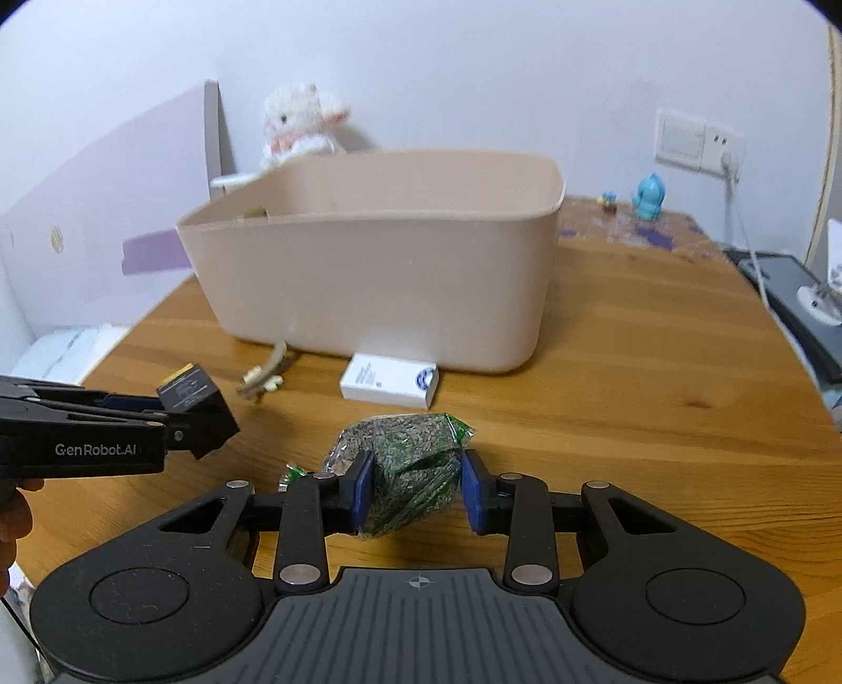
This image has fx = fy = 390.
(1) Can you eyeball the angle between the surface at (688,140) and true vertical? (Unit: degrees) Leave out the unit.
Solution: 2
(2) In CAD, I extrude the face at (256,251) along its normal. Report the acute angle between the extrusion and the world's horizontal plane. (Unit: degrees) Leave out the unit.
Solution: 5
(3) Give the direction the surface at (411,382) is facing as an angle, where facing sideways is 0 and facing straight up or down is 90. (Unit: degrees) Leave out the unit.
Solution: 87
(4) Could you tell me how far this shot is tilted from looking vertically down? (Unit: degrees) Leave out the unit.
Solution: 53
